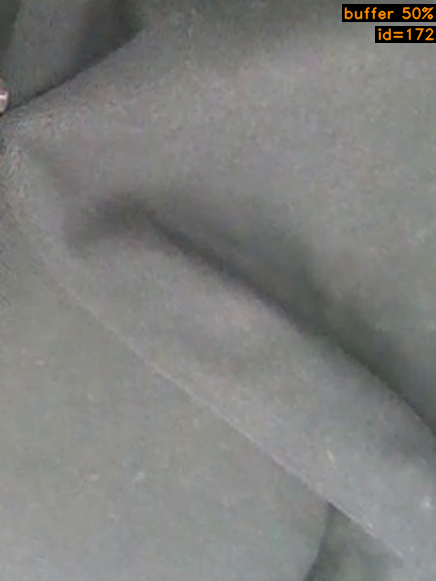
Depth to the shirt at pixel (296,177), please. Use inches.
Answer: about 7.9 inches
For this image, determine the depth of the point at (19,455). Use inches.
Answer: about 9.7 inches
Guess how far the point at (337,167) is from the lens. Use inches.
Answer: about 7.9 inches
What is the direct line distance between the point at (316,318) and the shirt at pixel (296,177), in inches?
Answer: about 1.5 inches
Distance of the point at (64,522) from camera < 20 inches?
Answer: yes
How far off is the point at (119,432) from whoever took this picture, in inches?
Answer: about 9.5 inches
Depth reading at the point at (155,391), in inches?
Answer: about 9.3 inches
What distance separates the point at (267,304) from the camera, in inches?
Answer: about 8.3 inches
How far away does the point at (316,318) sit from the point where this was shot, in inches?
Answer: about 8.8 inches
